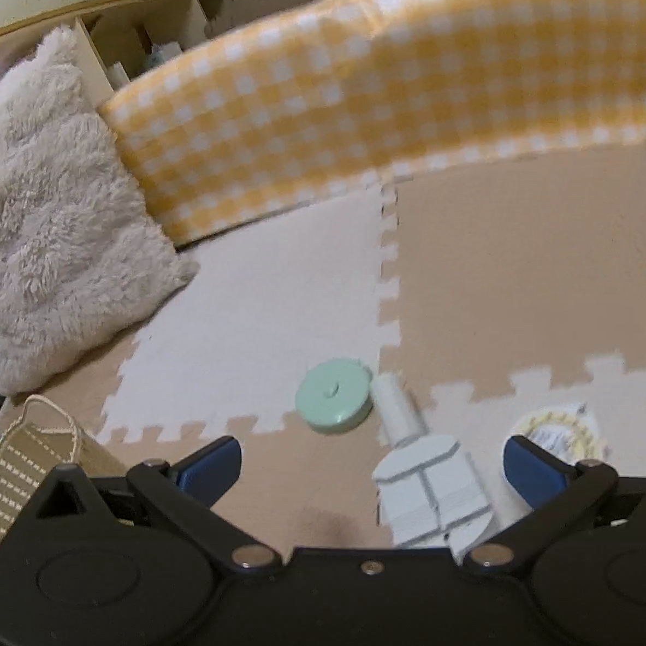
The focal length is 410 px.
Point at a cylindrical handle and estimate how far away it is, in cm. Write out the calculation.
Position in the image: (401, 424)
Edge pixels: (379, 414), (410, 401)
Apparent size = √((410 - 379)² + (414 - 401)²) = 34 px
Physical size ≈ 1.8 cm
Distance = focal length × physical size / apparent size = 410 × 1.8 / 34 = 21.7 cm
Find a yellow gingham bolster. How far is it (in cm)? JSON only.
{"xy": [438, 69], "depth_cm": 32.0}
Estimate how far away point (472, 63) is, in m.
0.313
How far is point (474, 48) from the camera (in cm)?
29.9
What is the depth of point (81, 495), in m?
0.062
